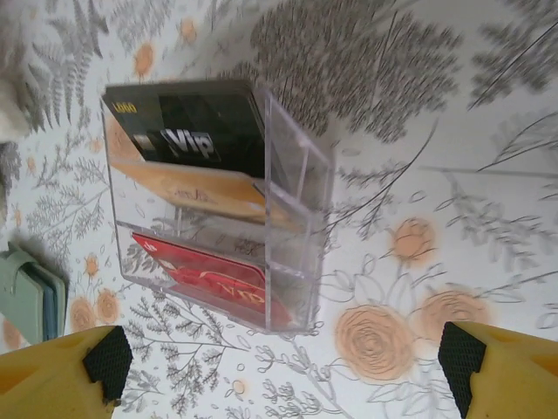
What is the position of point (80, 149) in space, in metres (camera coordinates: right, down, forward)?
(-0.173, -0.051, 0.290)

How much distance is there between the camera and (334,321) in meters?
0.18

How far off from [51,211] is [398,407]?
0.33 metres

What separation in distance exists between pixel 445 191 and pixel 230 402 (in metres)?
0.18

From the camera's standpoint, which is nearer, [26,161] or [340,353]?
[340,353]

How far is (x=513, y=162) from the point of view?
0.452ft

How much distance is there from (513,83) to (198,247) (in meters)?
0.15

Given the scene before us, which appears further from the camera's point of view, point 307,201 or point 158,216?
point 158,216

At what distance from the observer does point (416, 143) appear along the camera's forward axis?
0.513ft

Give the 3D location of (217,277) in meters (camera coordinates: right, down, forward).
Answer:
(-0.032, 0.034, 0.173)

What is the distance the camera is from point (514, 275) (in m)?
0.14

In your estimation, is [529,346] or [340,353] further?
[340,353]

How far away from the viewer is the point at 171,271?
199 millimetres

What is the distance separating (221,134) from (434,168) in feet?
0.31

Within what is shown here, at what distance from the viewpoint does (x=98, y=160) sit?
0.913 feet

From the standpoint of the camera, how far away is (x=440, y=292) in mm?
154

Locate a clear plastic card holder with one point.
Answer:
[292,206]

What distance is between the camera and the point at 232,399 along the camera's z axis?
0.22 m
